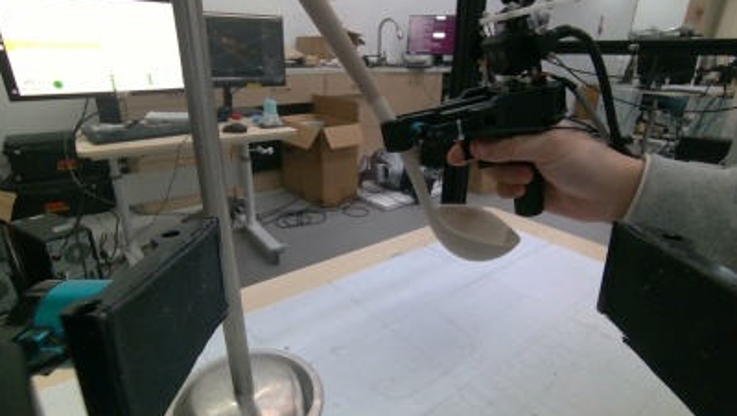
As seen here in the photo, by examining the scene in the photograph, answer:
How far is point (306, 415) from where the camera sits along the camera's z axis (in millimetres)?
372

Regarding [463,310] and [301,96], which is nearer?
[463,310]

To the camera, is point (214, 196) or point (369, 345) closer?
point (214, 196)

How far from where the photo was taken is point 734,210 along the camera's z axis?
10.62 inches

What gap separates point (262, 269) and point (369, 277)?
5.063 ft

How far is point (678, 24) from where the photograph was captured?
4.476m

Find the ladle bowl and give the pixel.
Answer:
[474,234]

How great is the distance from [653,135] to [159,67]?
4642 mm

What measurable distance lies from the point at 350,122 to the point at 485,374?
8.513 feet

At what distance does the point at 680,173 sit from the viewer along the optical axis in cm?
29.1

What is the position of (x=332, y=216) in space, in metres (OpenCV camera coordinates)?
(-0.243, 0.058, 2.732)

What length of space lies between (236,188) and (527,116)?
2.540 meters

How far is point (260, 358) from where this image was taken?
17.33 inches

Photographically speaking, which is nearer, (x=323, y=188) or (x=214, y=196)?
(x=214, y=196)

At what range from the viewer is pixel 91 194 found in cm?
227.1

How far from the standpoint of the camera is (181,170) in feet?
6.935

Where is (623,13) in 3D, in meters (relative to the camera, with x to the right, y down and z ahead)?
(3.027, -2.304, 4.704)

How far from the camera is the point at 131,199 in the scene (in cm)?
194.7
